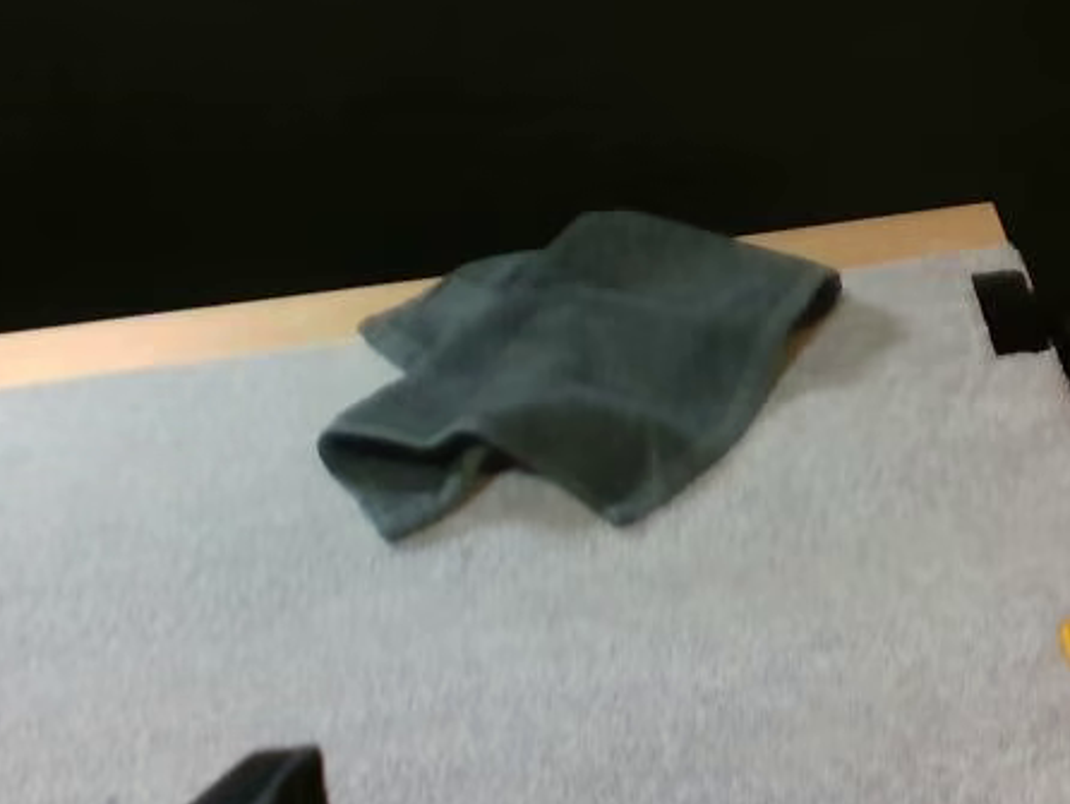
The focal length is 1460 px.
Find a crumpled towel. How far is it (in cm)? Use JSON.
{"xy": [593, 358], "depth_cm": 70.2}
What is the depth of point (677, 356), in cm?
70.3
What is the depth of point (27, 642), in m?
0.64
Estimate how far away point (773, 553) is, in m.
0.62
